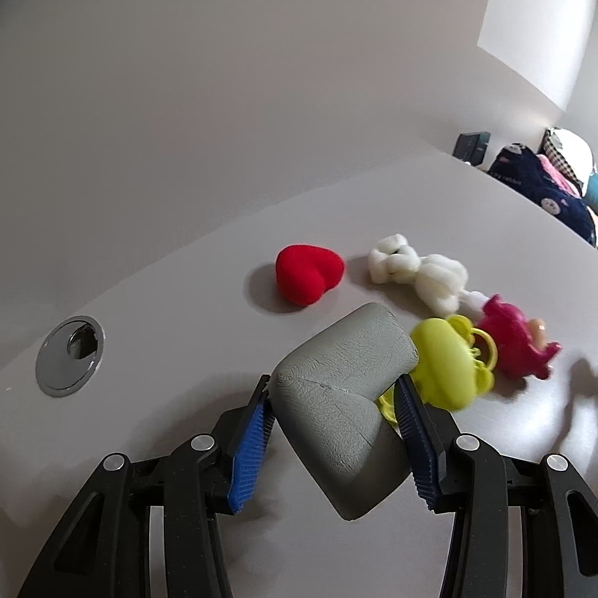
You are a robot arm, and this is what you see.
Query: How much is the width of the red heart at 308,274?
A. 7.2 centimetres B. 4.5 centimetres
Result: B
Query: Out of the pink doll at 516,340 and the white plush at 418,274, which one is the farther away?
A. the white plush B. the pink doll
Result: A
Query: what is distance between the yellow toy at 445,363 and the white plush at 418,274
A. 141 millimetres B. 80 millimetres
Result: B
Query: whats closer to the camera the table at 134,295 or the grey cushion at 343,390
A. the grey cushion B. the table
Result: A
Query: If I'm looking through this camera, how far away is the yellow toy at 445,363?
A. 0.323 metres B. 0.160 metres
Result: B
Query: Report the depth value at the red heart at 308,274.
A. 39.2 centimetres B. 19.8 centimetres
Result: B
